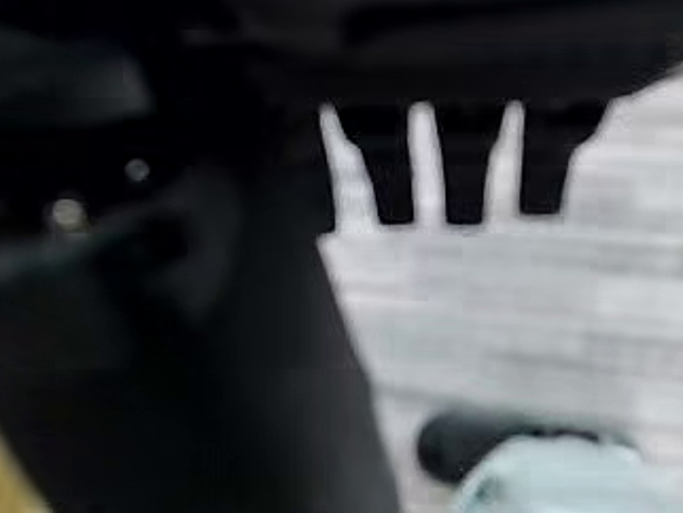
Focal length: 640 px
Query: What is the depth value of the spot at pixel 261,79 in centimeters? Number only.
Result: 5.8
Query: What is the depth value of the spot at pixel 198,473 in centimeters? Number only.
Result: 5.9
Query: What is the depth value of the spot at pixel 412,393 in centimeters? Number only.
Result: 62.0
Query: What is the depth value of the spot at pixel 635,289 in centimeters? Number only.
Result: 56.0
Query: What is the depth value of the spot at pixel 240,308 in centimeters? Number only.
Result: 5.5
